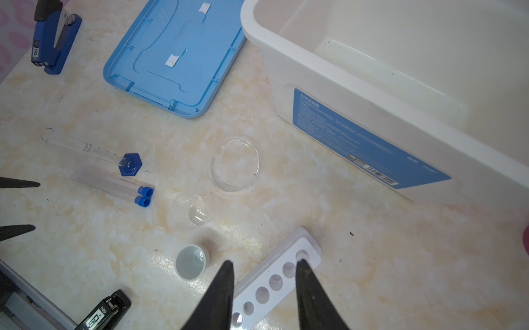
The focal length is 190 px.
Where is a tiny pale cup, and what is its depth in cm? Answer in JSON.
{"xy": [191, 261], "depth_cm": 27.7}
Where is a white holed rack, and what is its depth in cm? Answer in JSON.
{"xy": [275, 282], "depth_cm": 23.2}
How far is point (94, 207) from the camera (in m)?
0.327
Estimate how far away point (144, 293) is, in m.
0.287
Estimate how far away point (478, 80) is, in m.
0.270
